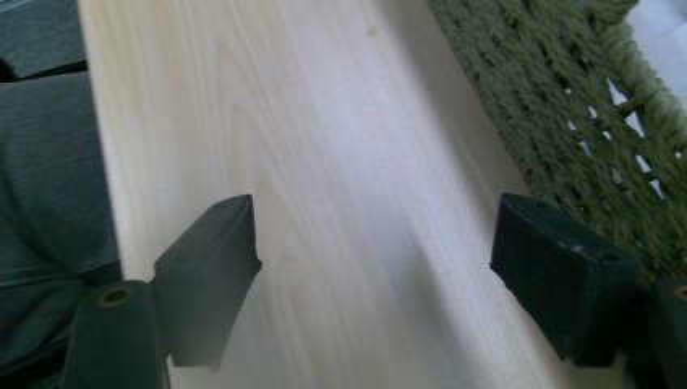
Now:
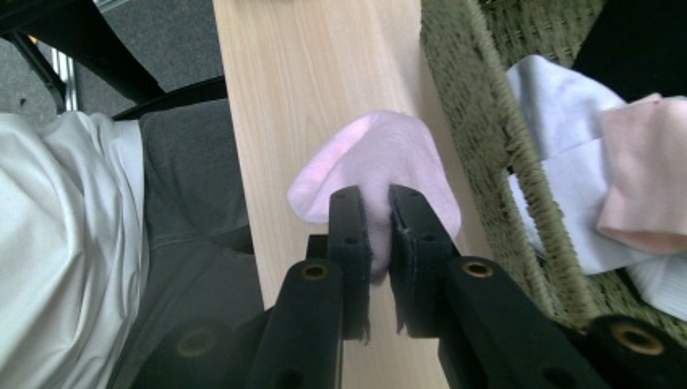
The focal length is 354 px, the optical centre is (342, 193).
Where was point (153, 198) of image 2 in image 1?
out of view
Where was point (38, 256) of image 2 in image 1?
out of view
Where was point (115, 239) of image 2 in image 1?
out of view
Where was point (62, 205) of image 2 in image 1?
out of view
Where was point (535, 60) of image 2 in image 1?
out of view
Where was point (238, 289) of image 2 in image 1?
hidden
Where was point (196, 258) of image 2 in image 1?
[48, 309]
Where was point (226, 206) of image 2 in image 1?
[102, 221]
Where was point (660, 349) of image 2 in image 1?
on the gripper
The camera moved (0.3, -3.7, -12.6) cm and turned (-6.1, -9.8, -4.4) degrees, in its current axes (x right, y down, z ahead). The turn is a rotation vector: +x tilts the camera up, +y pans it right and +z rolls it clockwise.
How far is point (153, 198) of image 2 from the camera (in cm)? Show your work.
In image 1: out of view, so can't triangulate
Estimated depth ≈ 40.3 cm
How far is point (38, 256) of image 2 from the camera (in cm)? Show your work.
In image 1: out of view, so can't triangulate
Estimated depth ≈ 29.9 cm
